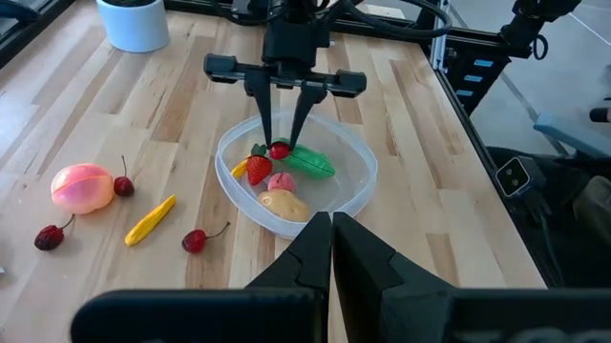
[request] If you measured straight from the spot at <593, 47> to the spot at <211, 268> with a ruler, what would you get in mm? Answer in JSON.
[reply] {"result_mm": 4298}
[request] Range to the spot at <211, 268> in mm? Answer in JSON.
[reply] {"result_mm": 313}
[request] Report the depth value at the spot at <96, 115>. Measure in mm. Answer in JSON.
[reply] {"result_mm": 414}
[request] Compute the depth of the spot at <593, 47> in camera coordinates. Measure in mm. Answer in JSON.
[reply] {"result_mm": 3090}
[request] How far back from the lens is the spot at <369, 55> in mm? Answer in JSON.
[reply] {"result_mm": 633}
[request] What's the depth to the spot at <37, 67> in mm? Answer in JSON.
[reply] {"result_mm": 455}
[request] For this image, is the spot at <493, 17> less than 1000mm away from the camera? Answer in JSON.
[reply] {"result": false}
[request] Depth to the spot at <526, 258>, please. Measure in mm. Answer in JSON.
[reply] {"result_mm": 378}
